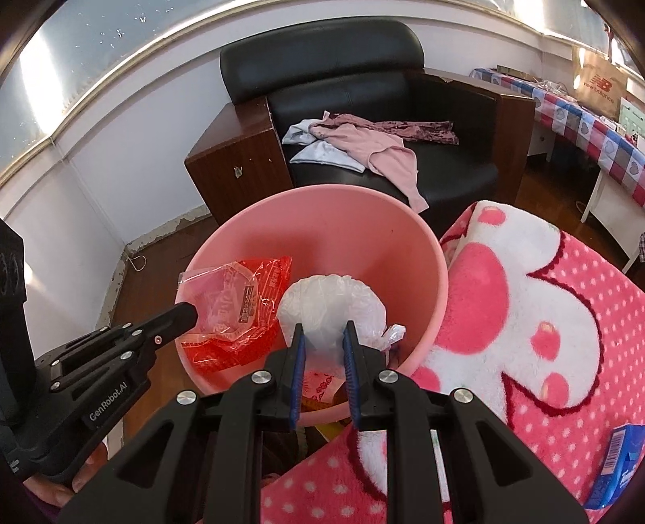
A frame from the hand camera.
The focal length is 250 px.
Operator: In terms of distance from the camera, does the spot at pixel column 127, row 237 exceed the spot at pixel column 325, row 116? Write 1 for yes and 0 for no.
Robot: 1
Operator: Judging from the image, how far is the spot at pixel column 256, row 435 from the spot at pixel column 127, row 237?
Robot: 172.7 cm
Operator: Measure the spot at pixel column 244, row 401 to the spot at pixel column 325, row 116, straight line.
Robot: 86.1 cm
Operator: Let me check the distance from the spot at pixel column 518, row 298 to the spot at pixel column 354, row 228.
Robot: 18.1 cm
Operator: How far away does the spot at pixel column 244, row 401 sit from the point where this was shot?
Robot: 6.3 cm
